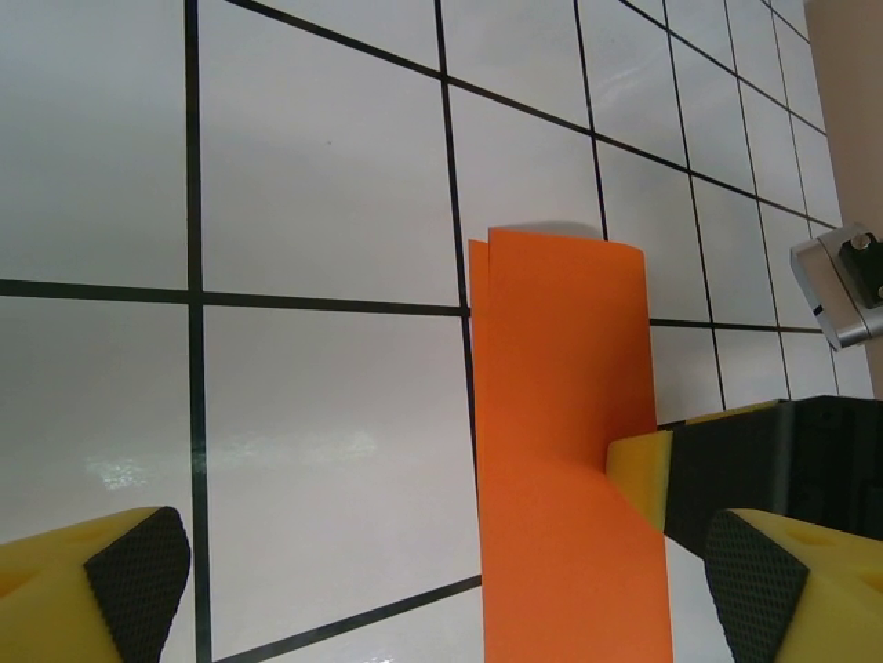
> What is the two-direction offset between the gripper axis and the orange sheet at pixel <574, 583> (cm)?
5.5 centimetres right and 12.3 centimetres down.
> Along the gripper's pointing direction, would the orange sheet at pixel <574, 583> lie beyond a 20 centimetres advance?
No
